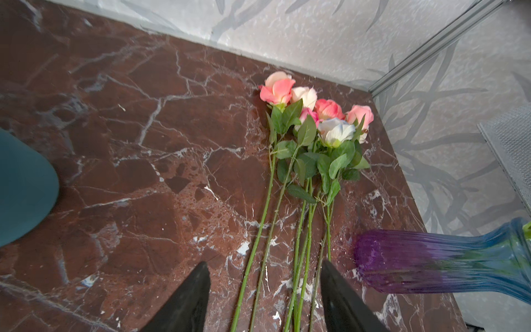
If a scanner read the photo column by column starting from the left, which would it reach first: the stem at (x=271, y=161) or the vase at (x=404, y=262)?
the stem
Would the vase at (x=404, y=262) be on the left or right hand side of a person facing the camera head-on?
left
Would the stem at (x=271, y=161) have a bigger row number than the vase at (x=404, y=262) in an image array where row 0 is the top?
no
